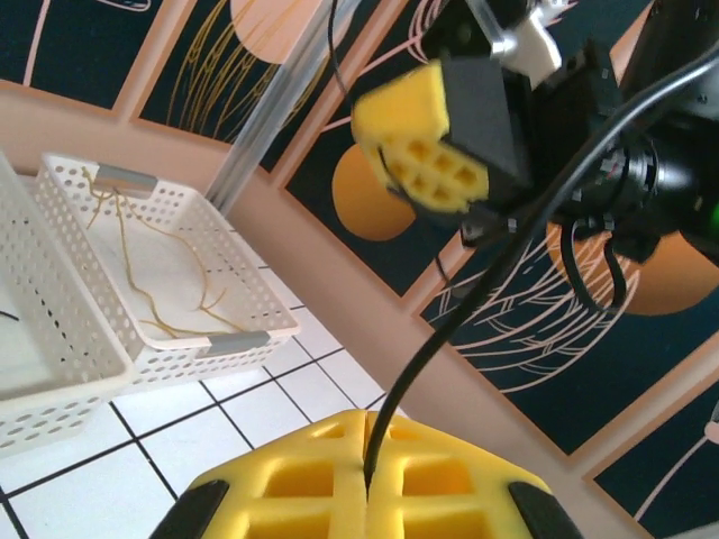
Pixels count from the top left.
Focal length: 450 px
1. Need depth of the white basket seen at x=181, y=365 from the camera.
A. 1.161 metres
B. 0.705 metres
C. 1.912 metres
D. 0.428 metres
D.
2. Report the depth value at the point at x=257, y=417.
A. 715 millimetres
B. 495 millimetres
B.
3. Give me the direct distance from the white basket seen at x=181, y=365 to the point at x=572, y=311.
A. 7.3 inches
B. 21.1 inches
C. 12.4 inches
B.
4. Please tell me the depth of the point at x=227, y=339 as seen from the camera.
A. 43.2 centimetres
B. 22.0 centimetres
A.
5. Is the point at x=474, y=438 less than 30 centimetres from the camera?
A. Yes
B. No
B.
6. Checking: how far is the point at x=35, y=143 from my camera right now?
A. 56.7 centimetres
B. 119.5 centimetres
A.
